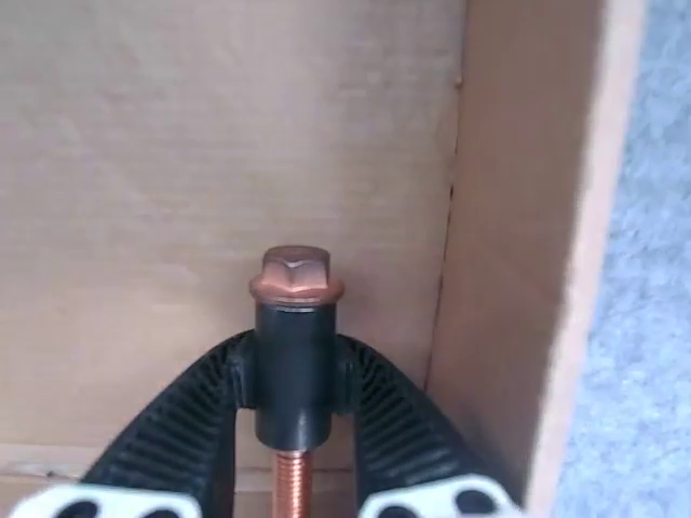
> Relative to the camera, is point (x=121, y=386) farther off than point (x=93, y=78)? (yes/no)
yes
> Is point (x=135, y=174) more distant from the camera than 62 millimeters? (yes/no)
yes
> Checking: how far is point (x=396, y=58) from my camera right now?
121 millimeters or so.
